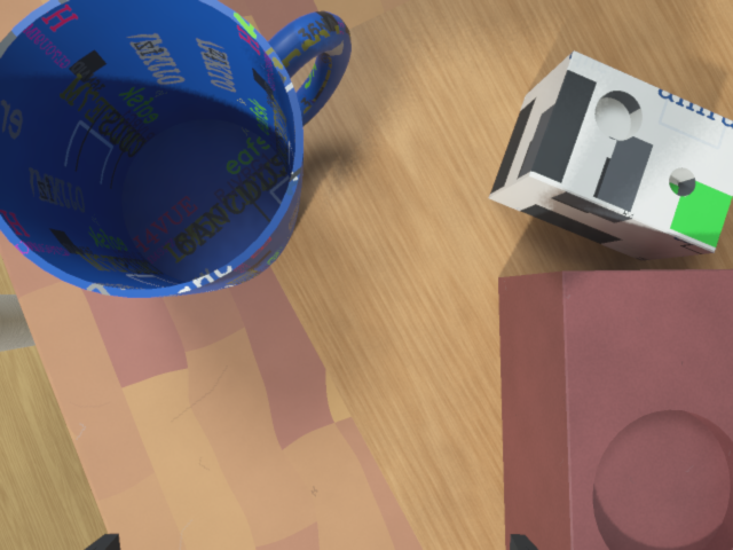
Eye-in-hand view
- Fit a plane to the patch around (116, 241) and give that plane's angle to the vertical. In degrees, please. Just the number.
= 3
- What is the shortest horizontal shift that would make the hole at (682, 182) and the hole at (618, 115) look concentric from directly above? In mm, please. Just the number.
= 31
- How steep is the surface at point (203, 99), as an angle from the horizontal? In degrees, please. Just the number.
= 87
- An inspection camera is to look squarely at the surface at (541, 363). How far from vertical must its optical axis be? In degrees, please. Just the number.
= 90
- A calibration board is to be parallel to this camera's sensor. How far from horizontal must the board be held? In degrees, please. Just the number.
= 7
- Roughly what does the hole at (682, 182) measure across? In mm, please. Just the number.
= 10
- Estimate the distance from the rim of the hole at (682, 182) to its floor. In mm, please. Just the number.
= 8
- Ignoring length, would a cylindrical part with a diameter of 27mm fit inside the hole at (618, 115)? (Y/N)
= N
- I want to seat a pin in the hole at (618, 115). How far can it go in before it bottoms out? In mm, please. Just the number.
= 6
